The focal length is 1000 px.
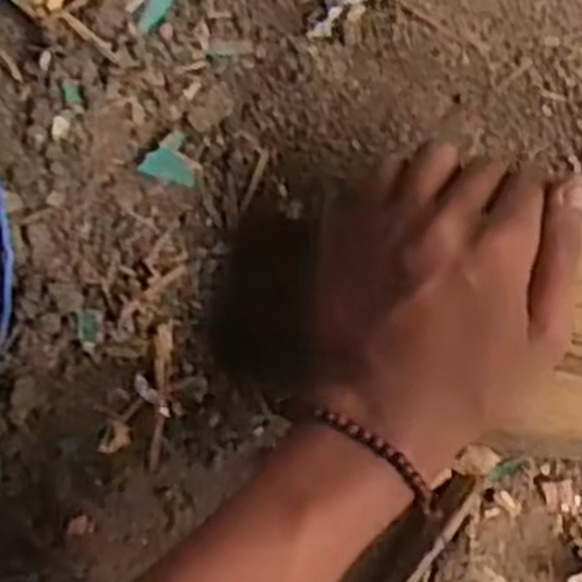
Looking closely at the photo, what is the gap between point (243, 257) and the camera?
45.7 centimetres

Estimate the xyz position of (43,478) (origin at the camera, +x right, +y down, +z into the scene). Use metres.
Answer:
(-0.109, 0.083, 0.455)

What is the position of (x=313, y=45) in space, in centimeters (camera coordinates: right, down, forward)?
(1.1, -11.0, 45.3)

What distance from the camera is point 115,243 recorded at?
446 millimetres

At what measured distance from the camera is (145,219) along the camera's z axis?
0.450 metres

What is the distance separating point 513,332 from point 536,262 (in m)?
0.027

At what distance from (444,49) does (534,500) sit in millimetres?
201

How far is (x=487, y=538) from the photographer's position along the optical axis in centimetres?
42.7

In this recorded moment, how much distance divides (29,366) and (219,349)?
3.25 inches

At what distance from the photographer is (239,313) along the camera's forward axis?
0.455 metres

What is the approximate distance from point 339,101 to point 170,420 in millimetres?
160

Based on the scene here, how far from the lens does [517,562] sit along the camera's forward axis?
42.7cm

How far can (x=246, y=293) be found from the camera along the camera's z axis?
0.456 meters

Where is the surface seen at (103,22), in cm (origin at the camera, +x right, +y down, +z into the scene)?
(-8.1, -11.7, 45.1)

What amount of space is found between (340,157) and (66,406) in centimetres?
16.4

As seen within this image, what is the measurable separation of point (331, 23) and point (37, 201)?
5.91 inches

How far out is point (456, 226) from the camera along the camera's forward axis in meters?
0.352

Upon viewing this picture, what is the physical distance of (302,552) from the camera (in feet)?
1.073
